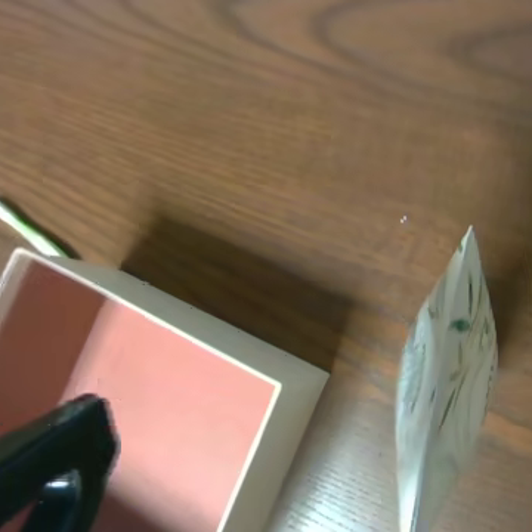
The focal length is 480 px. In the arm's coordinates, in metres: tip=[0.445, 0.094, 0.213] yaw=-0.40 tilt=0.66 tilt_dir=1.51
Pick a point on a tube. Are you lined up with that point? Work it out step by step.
Tube: at (448, 384)
Where the gripper would land if lowered vertically: (418, 383)
Offset right in the picture ≈ 0.023 m
Offset up in the picture ≈ 0.010 m
Picture right, in the arm's axes = (cos(yaw), sin(yaw)) = (cos(-0.40), sin(-0.40)) = (0.921, -0.389)
Picture up, in the arm's axes = (-sin(yaw), cos(yaw)) = (0.389, 0.921)
Move = offset right × picture right + offset up × picture up = 0.023 × (0.921, -0.389) + 0.010 × (0.389, 0.921) = (0.025, 0.000) m
Target = tip + move = (0.445, 0.094) + (0.025, 0.000) = (0.470, 0.094) m
Distance to move = √(0.025² + 0.000²) = 0.025 m
Lined up (within 0.02 m)? 0.025 ≥ 0.02, so no
